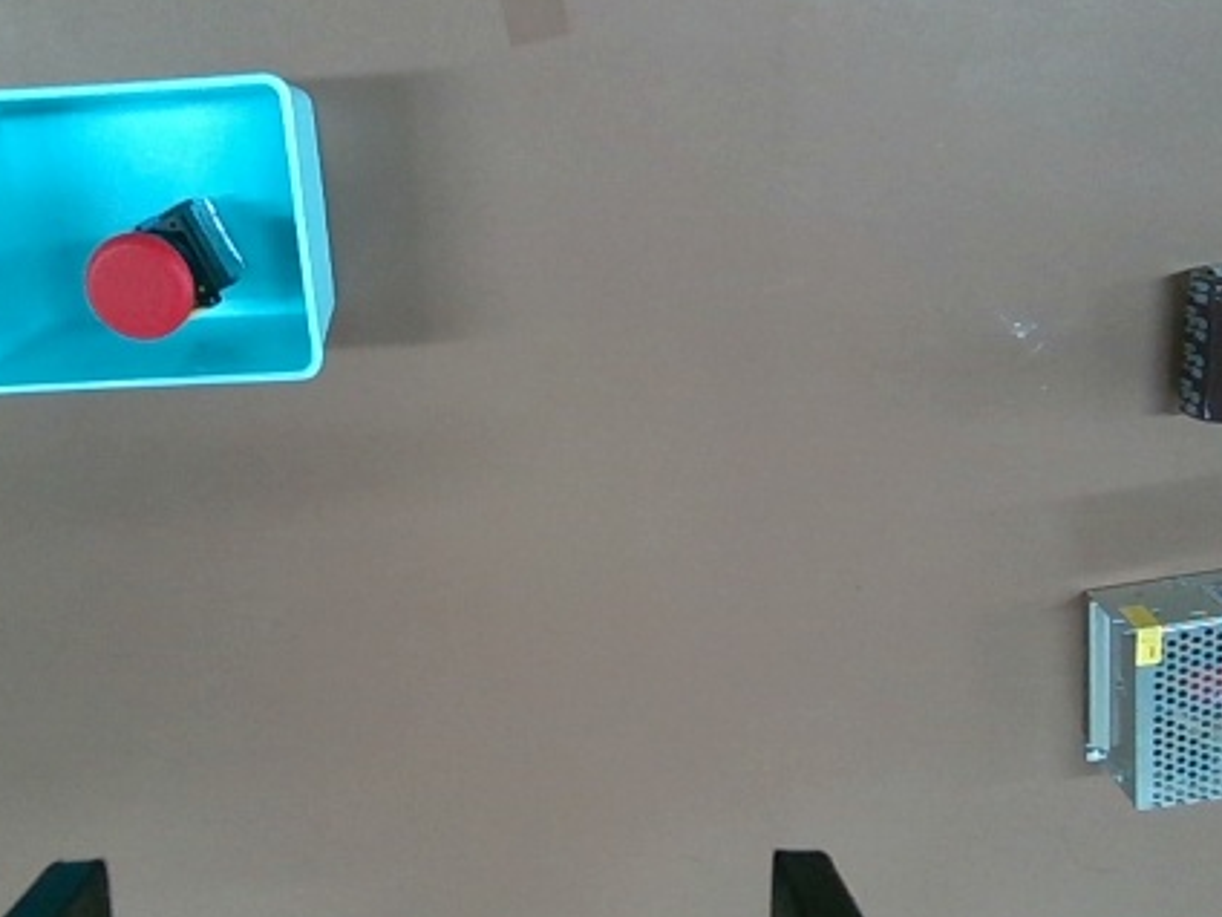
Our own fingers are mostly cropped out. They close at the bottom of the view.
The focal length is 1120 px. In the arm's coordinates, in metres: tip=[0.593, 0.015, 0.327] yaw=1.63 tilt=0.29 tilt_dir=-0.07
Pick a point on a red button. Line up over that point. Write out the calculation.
Red button: pixel (142, 286)
Spot straight below the gripper: (520, 318)
Error right in the picture ≈ -0.129 m
Error up in the picture ≈ 0.034 m
Picture right, in the arm's axes = (cos(yaw), sin(yaw)) = (cos(1.63), sin(1.63)) = (-0.059, 0.998)
Picture up, in the arm's axes = (-sin(yaw), cos(yaw)) = (-0.998, -0.059)
Move = error right × picture right + error up × picture up = -0.129 × (-0.059, 0.998) + 0.034 × (-0.998, -0.059) = (-0.026, -0.131) m
Goal = tip + move = (0.593, 0.015) + (-0.026, -0.131) = (0.567, -0.116) m
Distance to move = √((-0.026)² + (-0.131)²) = 0.134 m
Lined up before moving (within 0.02 m)? 0.134 ≥ 0.02, so no
